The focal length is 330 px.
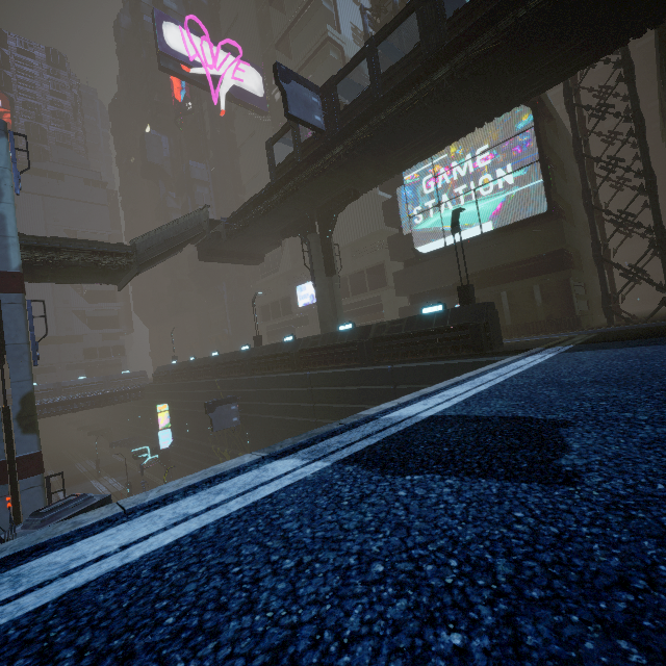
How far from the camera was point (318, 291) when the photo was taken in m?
23.0

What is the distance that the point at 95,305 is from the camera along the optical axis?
245ft

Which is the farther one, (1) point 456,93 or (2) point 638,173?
(2) point 638,173

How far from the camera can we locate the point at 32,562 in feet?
6.83

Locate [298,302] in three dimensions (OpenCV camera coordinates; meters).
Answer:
(-4.55, -4.01, 43.50)

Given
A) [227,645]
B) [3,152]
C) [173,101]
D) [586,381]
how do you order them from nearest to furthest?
[227,645] → [586,381] → [3,152] → [173,101]

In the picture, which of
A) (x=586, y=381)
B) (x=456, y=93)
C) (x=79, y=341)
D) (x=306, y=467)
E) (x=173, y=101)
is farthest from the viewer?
(x=79, y=341)

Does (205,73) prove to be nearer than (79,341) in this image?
Yes

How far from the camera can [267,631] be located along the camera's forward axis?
49.6 inches

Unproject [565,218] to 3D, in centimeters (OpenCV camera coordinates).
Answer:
(1559, -771, 2233)

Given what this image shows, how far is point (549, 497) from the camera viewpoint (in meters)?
1.89

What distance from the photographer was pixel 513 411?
3.83 meters

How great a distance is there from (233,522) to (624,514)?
217 cm

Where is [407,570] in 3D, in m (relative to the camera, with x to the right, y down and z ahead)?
(0.33, 1.05, 1.47)

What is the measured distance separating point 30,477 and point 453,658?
22.0 metres

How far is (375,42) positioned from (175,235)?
17.2m

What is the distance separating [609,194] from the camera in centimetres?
5144

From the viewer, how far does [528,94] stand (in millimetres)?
15008

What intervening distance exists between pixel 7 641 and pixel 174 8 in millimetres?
84981

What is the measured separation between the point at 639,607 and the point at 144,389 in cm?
5009

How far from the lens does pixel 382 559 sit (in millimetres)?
1576

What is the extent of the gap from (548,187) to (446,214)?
627cm

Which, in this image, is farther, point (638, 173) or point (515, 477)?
point (638, 173)
